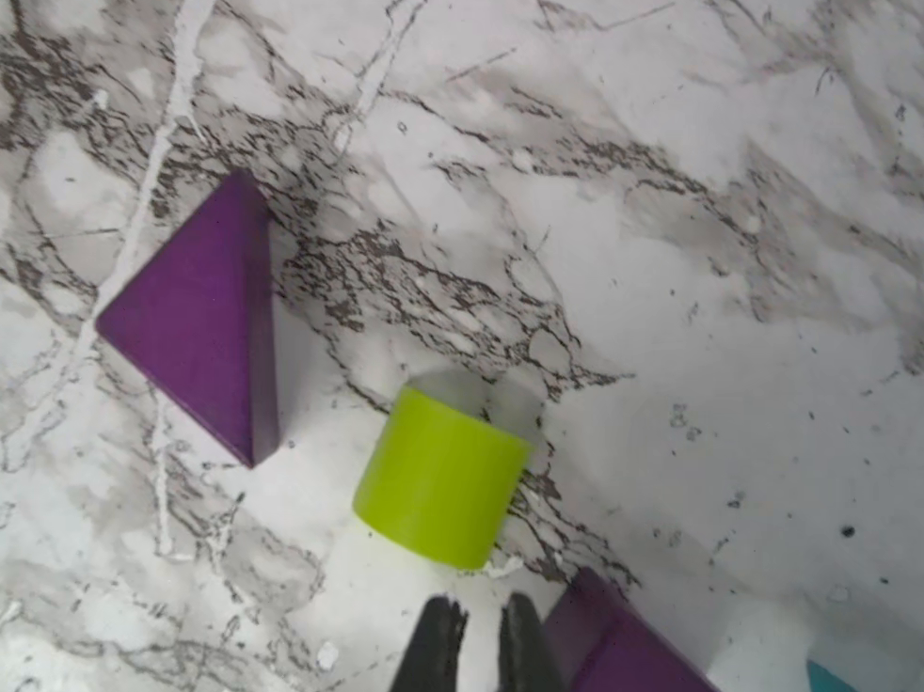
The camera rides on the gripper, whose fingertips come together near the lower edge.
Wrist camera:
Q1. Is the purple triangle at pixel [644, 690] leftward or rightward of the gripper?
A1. With the gripper as reference, the purple triangle at pixel [644, 690] sits to the right.

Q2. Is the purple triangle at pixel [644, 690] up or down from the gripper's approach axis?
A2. In the tool frame, the vertical direction toward the purple triangle at pixel [644, 690] is down.

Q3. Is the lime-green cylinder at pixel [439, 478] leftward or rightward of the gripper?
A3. With the gripper as reference, the lime-green cylinder at pixel [439, 478] sits to the left.

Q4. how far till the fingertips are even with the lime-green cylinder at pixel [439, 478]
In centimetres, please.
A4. The approach-axis offset between the TCP and the lime-green cylinder at pixel [439, 478] is 4.4 centimetres.

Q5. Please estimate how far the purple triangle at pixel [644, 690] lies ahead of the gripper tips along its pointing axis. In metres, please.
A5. In the pointing direction, the distance still to close between the jaws and the purple triangle at pixel [644, 690] is 0.019 metres.

